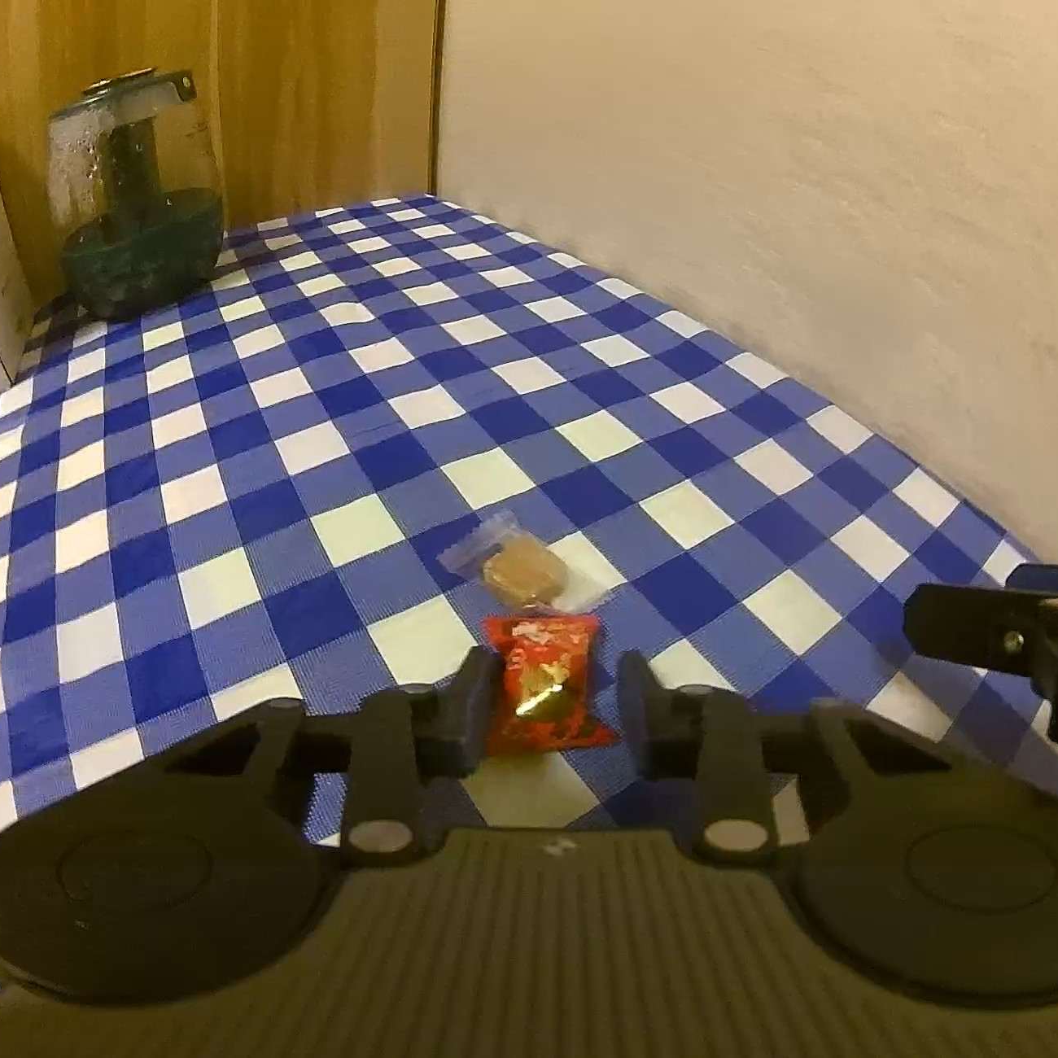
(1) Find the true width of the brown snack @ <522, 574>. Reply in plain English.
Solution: 0.9 inches wide.
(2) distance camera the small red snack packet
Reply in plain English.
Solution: I'd say 5.8 inches.
